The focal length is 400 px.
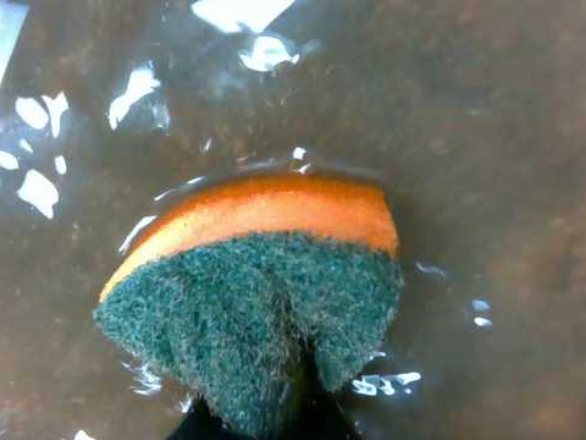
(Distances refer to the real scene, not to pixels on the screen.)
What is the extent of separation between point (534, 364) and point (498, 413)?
16mm

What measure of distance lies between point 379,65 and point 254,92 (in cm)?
2.6

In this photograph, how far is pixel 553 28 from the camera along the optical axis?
8.3cm

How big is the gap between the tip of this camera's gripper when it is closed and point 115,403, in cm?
3.9

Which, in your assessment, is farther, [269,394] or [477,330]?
[477,330]

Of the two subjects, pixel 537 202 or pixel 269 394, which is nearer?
pixel 269 394

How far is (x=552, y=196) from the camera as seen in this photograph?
0.091 m

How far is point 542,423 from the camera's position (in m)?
0.105

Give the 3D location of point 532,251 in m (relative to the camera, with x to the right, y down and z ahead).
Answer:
(0.055, 0.007, 0.094)

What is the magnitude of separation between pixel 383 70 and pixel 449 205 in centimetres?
3.3

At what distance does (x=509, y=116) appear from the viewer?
3.40 inches

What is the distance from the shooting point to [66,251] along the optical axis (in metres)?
0.086

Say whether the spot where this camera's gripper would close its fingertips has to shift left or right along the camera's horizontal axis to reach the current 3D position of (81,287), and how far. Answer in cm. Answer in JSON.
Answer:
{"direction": "left", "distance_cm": 4.2}

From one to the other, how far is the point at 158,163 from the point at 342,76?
4.2 cm

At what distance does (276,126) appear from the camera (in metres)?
0.080

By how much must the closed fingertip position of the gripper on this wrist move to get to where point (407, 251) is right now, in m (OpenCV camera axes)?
(0.033, -0.027, -0.004)

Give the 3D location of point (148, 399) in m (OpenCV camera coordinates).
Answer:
(-0.036, 0.045, 0.096)

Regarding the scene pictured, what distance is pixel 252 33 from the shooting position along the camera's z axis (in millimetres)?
78

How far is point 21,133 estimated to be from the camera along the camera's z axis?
0.079 meters

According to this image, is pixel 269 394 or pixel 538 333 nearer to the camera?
pixel 269 394

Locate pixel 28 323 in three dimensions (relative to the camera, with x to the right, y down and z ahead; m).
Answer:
(-0.062, 0.024, 0.089)

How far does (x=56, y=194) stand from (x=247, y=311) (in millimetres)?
50

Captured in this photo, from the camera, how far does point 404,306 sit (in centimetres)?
9.4

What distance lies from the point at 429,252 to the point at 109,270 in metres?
0.073
